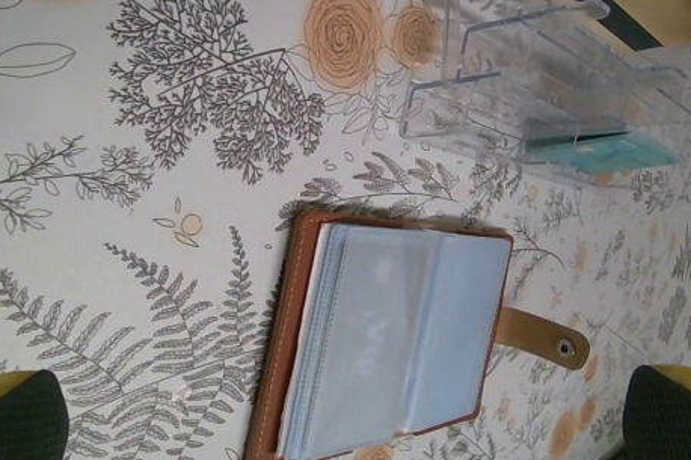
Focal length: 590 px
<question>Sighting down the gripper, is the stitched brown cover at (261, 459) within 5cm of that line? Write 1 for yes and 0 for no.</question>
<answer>0</answer>
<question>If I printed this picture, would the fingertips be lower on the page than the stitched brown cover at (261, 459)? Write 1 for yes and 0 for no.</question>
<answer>0</answer>
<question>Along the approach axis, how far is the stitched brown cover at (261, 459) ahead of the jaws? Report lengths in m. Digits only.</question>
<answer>0.083</answer>
